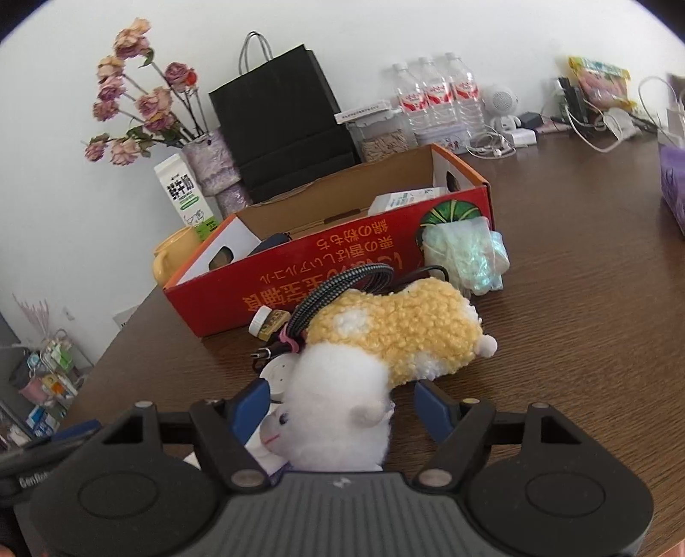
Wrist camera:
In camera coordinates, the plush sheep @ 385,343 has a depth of 0.16 meters.
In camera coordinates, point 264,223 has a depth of 0.48 meters.
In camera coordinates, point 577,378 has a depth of 0.14 meters.
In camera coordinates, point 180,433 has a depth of 0.08 meters.
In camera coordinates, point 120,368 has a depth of 0.37 meters.
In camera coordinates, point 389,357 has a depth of 0.16 meters.
